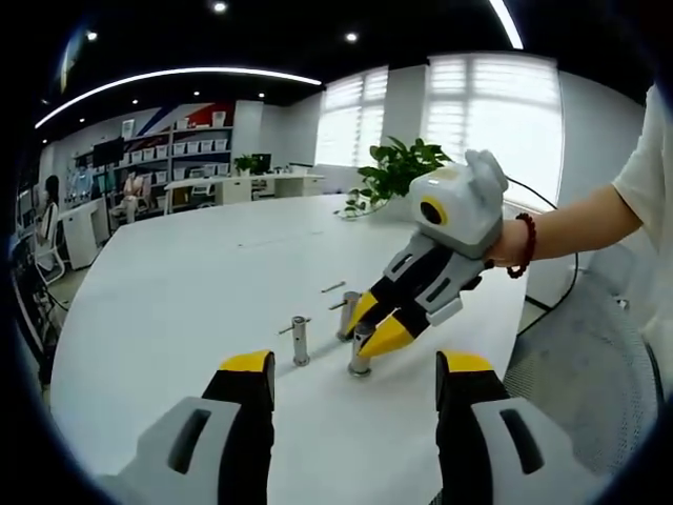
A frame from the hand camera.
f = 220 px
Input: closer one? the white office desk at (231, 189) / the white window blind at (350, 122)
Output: The white office desk is nearer.
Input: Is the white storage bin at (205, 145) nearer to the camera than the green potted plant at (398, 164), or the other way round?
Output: I'd say the green potted plant.
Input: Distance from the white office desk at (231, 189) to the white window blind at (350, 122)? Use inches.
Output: Somewhere around 87.2 inches.
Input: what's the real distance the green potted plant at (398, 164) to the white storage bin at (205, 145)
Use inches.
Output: About 190.1 inches.
